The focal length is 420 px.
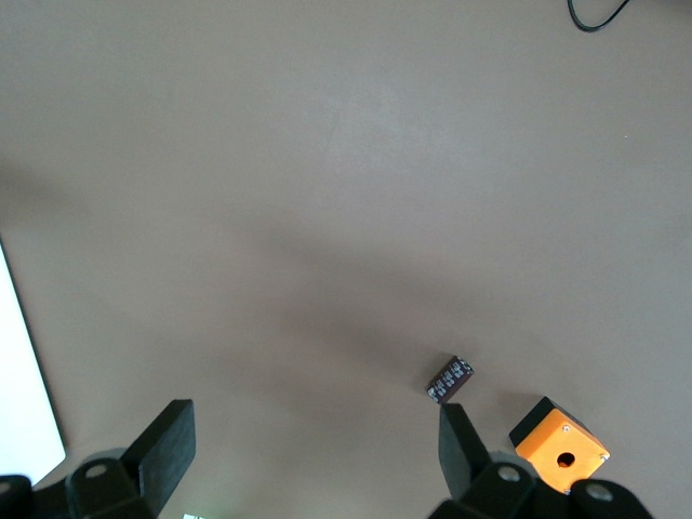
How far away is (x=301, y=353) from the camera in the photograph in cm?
56.9

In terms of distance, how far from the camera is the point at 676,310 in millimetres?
517

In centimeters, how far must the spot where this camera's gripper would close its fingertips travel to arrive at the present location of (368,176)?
39.2

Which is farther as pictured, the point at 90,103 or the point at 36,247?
the point at 36,247

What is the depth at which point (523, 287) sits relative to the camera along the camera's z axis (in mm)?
527

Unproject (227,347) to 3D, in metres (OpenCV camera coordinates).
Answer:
(-0.167, 0.119, 0.577)

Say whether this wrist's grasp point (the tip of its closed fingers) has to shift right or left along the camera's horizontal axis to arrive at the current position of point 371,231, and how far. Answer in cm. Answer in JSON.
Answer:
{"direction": "right", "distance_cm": 3.9}

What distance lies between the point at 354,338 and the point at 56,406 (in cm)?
46.1

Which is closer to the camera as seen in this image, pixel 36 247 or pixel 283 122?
pixel 283 122

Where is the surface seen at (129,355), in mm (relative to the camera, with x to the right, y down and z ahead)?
(-313, 134, 592)

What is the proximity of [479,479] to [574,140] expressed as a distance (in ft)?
1.617

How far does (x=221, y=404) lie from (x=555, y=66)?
2.007ft

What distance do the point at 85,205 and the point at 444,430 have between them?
0.581 meters

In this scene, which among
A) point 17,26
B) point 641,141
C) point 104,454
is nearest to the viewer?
point 641,141

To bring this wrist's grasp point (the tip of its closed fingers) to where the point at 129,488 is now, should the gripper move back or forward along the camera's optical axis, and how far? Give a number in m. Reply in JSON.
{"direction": "back", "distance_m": 0.060}

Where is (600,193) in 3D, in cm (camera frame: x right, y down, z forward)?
(30.3, -8.2, 49.9)

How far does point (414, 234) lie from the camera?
1.728ft

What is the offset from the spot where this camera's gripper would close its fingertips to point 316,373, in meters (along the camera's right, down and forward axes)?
(-0.034, 0.094, 0.409)

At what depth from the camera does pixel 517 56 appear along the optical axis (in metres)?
0.479

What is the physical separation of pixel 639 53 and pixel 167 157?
22.62 inches

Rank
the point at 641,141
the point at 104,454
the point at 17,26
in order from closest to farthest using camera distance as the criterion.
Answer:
the point at 641,141, the point at 17,26, the point at 104,454

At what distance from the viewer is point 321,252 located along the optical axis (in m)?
0.541

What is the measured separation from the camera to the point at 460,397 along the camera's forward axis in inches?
22.12

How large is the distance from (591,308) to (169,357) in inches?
22.41

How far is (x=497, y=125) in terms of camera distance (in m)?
0.495

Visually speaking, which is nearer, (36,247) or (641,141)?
(641,141)

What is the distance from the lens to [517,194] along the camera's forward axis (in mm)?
507
